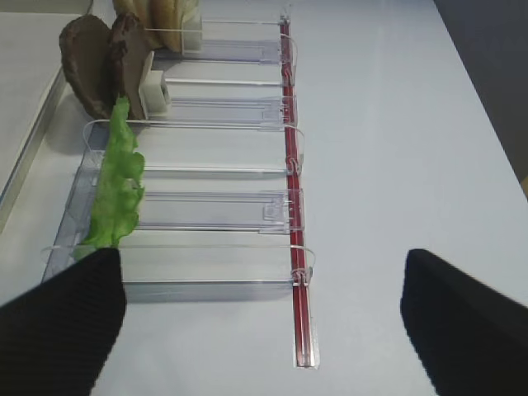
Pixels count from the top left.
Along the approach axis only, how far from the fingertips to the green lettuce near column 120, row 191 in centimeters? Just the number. 12.0
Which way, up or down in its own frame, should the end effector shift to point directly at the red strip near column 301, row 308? down
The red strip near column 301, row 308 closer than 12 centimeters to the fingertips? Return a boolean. false
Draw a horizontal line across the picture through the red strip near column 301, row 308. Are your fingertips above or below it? above
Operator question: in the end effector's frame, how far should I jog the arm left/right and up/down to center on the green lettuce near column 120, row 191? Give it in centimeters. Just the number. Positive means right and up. -8.7, -2.5
